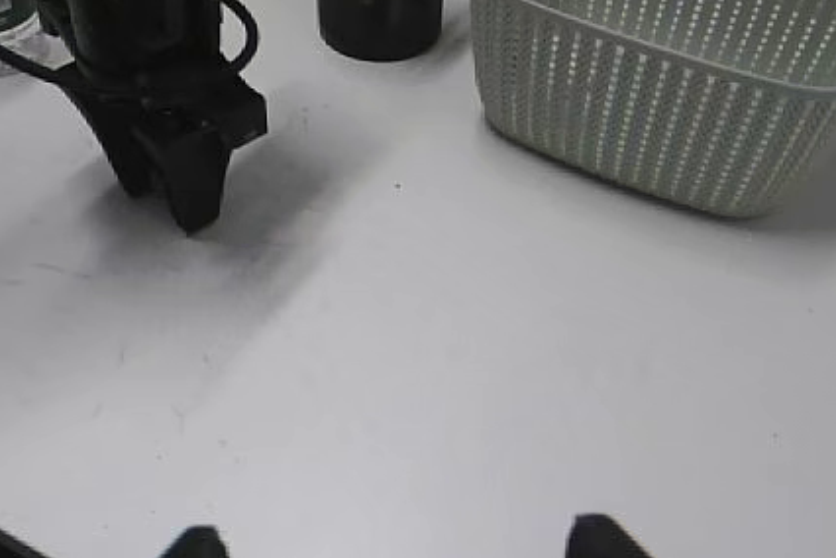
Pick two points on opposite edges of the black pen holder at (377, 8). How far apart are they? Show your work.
Actual size ≈ 7.4 cm
Edges: (318, 11), (442, 11)
Size in the image = 442 - 318 = 124 px
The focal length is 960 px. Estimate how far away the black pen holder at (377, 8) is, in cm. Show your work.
Distance = focal length * actual size / size in the image = 960 * 7.4 / 124 = 57.3 cm
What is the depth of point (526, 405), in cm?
41.8
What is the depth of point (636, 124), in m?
0.472
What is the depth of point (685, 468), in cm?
39.9
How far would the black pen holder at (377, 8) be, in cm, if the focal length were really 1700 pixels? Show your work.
Distance = focal length * actual size / size in the image = 1700 * 7.4 / 124 = 101.5 cm
